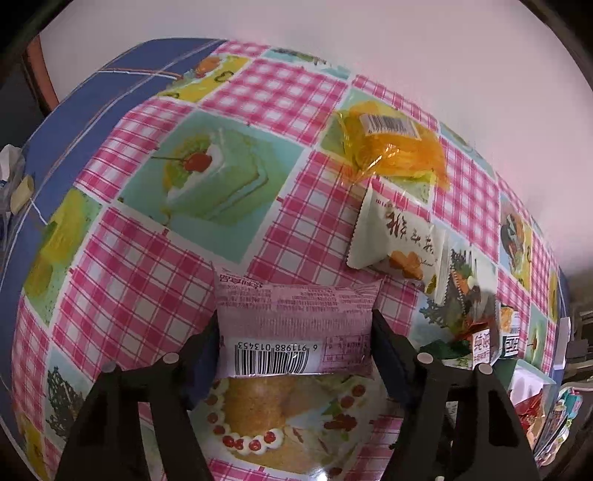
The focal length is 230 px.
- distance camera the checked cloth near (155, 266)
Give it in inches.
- 5.1 in
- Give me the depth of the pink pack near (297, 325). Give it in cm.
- 9.3 cm
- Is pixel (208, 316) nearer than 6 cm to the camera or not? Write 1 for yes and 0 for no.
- 0
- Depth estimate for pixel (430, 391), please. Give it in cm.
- 5.1 cm
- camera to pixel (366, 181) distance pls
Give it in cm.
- 18.2 cm
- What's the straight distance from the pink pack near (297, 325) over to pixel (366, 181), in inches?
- 5.6 in
